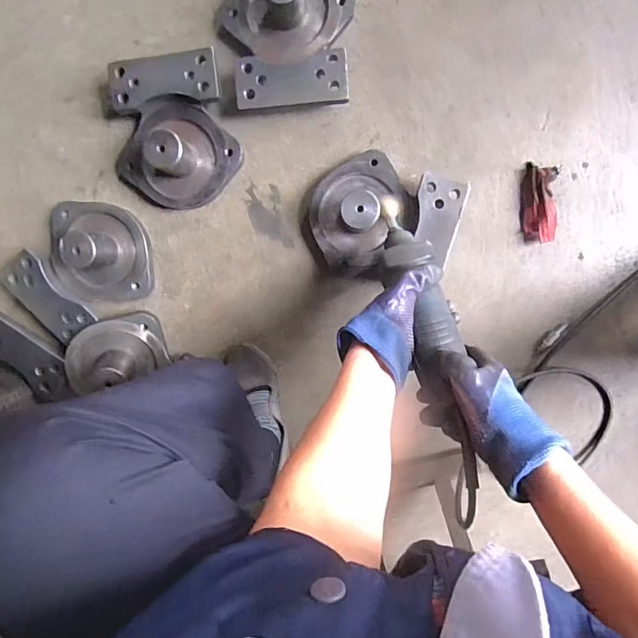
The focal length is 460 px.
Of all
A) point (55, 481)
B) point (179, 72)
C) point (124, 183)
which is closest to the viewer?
point (55, 481)

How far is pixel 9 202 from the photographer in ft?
2.174

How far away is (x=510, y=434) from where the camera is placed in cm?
37.1

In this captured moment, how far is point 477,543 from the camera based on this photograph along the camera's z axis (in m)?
0.734

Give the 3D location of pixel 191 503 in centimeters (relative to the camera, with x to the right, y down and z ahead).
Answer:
(-8.3, 12.0, 30.0)

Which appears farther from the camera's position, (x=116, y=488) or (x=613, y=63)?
(x=613, y=63)

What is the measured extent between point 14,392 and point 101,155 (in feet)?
1.239

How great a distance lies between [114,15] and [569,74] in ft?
2.011

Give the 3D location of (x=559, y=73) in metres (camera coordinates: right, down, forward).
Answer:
(0.317, -0.324, 0.606)

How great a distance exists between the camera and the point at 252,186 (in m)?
0.648

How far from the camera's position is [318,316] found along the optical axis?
0.668 m

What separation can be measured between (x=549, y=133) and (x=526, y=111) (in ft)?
0.139

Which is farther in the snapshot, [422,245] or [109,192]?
[109,192]

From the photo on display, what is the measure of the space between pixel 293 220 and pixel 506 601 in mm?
544

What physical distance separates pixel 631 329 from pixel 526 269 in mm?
171

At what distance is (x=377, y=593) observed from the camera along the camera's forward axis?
0.678 ft

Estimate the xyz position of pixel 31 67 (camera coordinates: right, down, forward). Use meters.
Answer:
(-0.397, -0.347, 0.635)

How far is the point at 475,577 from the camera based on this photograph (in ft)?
0.658

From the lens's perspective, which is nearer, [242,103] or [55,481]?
[55,481]

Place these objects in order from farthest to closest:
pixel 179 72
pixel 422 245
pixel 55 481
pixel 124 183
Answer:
pixel 124 183 → pixel 179 72 → pixel 422 245 → pixel 55 481

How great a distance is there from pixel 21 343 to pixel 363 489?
0.568 meters

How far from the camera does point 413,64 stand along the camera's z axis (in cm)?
61.8

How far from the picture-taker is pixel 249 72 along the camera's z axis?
0.586 meters
